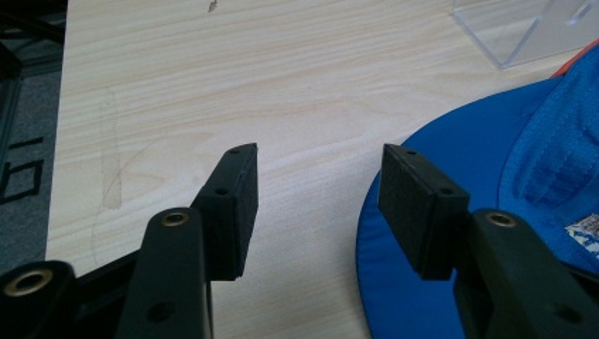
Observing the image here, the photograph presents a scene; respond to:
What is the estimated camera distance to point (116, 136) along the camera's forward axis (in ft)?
0.597

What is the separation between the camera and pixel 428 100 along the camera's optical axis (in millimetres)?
189

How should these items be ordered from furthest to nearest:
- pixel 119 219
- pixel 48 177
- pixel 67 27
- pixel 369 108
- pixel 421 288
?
pixel 48 177 > pixel 67 27 > pixel 369 108 > pixel 119 219 > pixel 421 288

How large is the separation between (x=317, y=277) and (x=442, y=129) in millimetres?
86

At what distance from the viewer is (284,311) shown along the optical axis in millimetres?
133

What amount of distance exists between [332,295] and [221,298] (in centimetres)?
5.0

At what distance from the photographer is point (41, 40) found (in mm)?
1135

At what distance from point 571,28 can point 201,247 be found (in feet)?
0.790

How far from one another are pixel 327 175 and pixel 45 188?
3.225 feet

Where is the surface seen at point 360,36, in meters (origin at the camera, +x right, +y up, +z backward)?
(0.045, 0.096, -0.219)

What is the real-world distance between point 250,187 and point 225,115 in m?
0.102

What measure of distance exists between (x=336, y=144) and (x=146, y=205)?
0.108m

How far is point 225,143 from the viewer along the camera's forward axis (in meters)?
0.177

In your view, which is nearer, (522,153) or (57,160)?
(522,153)

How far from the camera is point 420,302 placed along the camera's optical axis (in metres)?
0.128

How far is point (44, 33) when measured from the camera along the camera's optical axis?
3.370 feet

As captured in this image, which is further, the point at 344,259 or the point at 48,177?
the point at 48,177

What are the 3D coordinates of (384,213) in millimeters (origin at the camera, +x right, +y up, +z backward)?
(30, -15, -104)

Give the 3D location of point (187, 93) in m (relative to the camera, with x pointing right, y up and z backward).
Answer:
(-0.071, 0.048, -0.197)

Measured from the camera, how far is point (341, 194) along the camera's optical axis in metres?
0.160

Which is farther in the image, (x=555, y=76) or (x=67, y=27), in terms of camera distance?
(x=67, y=27)

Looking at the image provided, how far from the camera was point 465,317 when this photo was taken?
6.8 centimetres

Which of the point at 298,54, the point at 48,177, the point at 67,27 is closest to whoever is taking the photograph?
the point at 298,54
